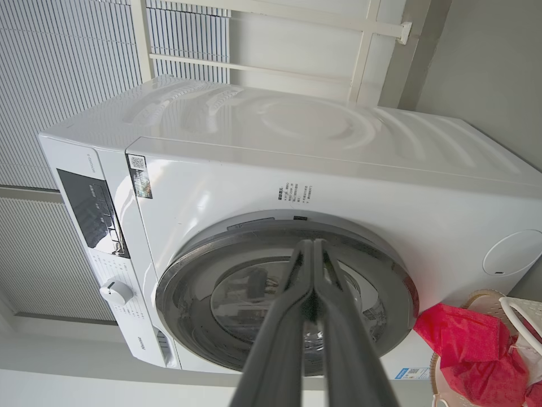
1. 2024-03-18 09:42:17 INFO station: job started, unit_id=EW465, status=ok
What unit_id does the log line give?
EW465
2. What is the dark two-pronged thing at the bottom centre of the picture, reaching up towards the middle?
It is the gripper that the camera is mounted with.
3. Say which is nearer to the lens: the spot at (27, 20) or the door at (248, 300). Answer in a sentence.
The door at (248, 300) is closest.
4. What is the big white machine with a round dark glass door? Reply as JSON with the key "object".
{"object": "washing machine"}
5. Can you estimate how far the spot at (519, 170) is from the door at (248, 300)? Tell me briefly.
roughly 54.0 cm
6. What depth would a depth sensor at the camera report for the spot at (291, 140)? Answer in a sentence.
Its depth is about 45.2 cm.
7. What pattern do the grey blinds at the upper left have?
Thin parallel stripes
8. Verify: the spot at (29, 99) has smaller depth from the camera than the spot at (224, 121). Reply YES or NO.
NO
